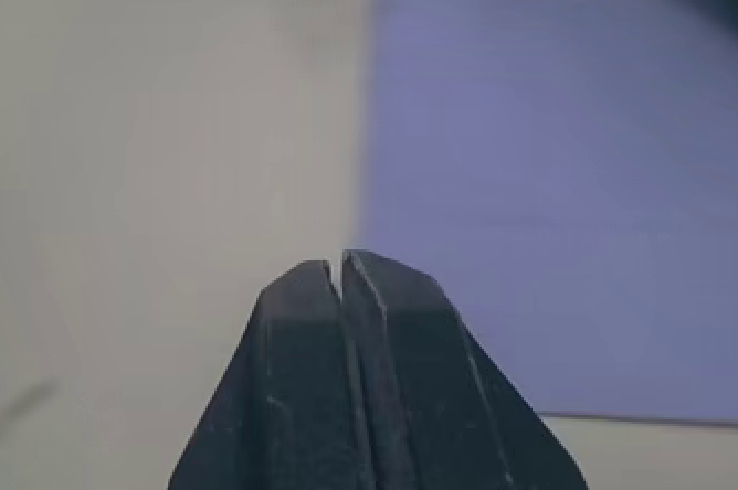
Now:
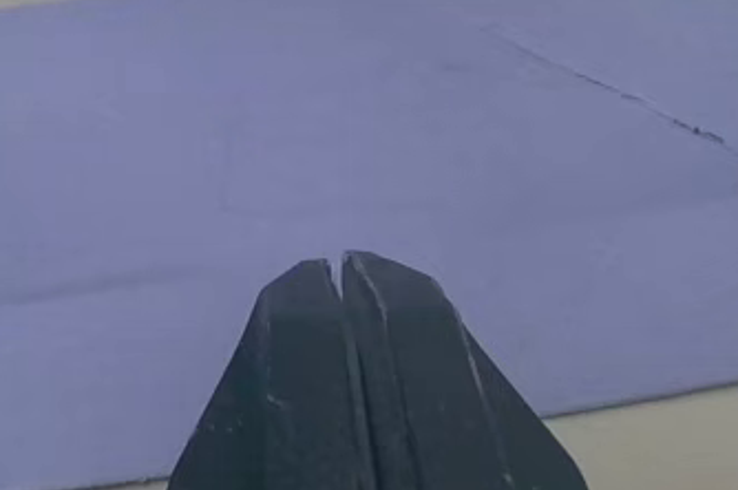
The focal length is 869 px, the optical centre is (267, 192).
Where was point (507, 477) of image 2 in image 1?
on the gripper
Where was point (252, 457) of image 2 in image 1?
on the gripper
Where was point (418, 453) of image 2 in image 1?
on the gripper
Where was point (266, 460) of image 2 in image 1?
on the gripper
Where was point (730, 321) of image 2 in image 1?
out of view
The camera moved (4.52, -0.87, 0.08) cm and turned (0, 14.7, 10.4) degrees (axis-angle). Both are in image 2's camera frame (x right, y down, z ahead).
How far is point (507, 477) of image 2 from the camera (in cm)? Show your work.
In image 1: it moves with the camera, so can't triangulate
Estimated depth ≈ 6.2 cm
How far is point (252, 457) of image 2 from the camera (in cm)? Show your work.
In image 1: it moves with the camera, so can't triangulate
Estimated depth ≈ 6.3 cm
